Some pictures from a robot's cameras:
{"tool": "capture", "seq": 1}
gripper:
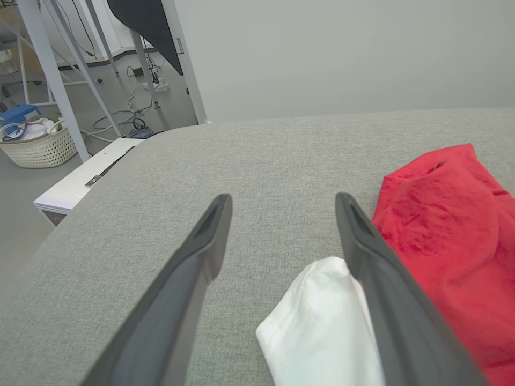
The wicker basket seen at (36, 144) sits 1.099 metres from the camera.
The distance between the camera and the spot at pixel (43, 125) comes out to 1.185 metres.
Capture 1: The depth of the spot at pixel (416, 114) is 0.379 metres.
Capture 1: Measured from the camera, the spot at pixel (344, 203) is 0.096 metres away.
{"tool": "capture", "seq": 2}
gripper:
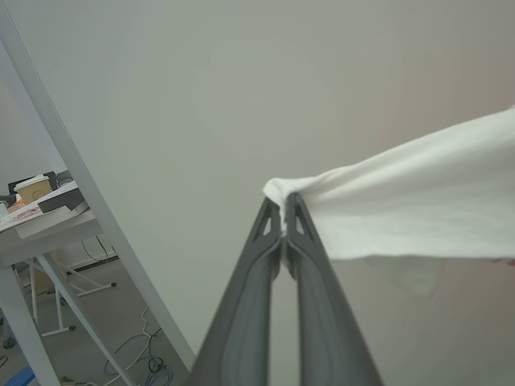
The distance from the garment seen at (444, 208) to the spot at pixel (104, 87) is 0.305 metres.
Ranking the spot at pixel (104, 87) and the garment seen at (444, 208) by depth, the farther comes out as the spot at pixel (104, 87).
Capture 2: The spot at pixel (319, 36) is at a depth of 0.274 metres.
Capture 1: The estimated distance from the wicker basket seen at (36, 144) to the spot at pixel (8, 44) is 1.426 metres.
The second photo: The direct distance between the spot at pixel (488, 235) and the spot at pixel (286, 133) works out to 0.225 metres.
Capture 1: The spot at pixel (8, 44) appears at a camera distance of 1.824 metres.
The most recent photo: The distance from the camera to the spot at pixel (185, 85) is 0.272 metres.
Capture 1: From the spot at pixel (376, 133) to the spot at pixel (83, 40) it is 2.801 metres.
